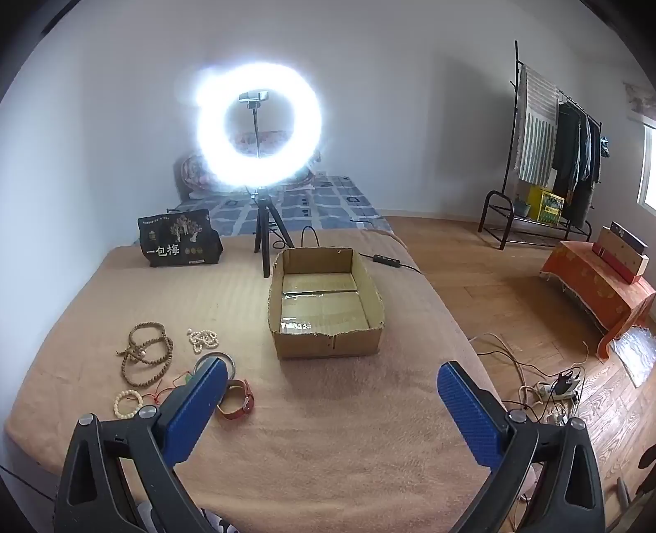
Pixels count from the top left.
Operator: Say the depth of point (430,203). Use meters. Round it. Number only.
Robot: 1.93
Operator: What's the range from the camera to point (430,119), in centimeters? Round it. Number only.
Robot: 156
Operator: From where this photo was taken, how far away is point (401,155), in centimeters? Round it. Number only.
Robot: 171
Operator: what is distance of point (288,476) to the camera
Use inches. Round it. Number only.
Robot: 8
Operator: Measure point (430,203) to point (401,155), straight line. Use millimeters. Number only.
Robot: 480
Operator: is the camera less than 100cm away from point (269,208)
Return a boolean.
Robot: True
